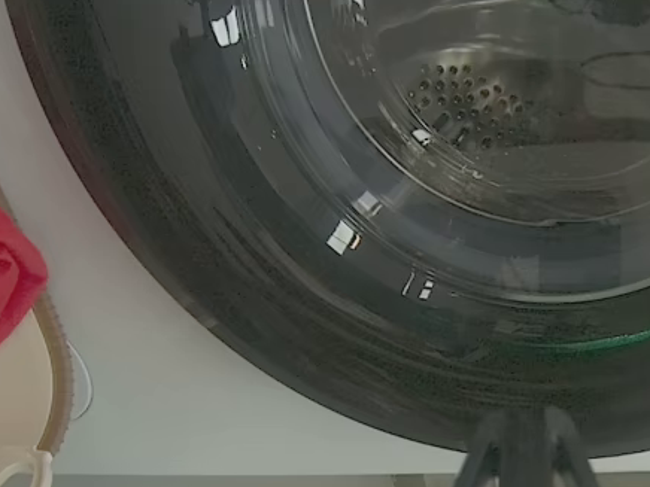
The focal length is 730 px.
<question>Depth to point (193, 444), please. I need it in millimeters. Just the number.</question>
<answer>548</answer>
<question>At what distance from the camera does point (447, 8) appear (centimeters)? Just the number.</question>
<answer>39.0</answer>
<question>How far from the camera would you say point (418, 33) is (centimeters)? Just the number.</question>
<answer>40.0</answer>
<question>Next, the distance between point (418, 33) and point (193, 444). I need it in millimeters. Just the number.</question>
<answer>327</answer>
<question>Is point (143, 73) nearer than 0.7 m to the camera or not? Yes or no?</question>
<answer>Yes</answer>
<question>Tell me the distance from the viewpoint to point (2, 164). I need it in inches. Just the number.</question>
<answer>18.9</answer>
